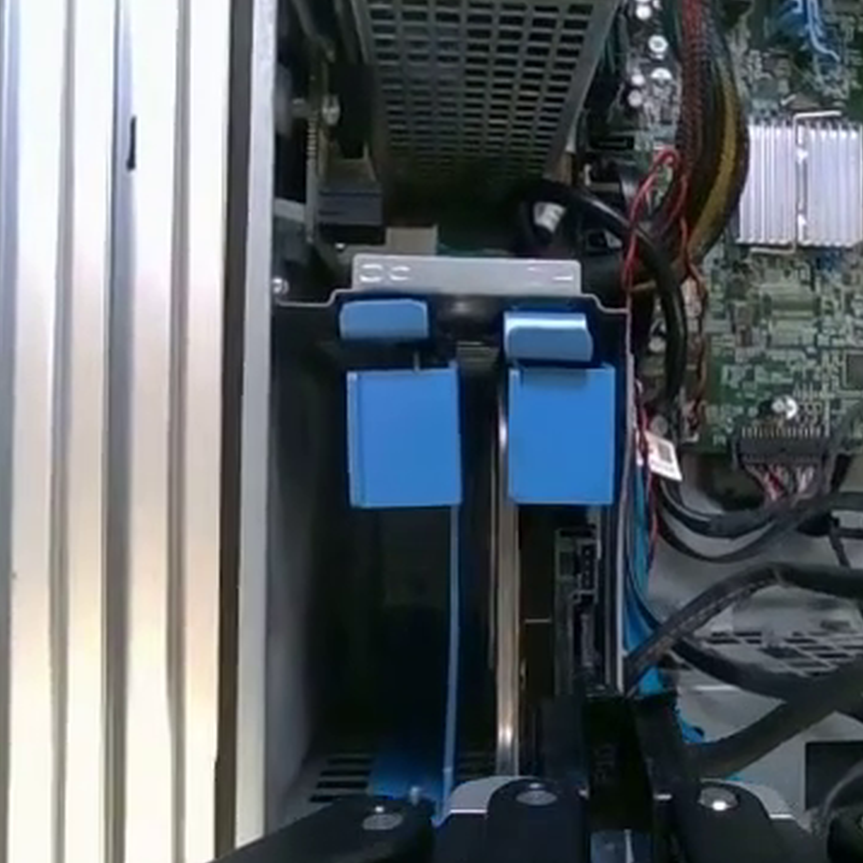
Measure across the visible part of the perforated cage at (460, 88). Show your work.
Real size ≈ 5.0 cm
Edges: (372, 84), (584, 94)
Size in pixels = √((584 − 372)² + (94 − 84)²) = 212 px
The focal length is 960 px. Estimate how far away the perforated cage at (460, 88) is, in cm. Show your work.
Depth = focal length × real size ÷ size in pixels = 960 × 5.0 ÷ 212 = 22.6 cm
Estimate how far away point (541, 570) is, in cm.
18.7
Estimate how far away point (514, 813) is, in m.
0.104
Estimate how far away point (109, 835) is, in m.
0.309
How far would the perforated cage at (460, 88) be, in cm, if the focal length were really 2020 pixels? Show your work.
Depth = focal length × real size ÷ size in pixels = 2020 × 5.0 ÷ 212 = 47.6 cm
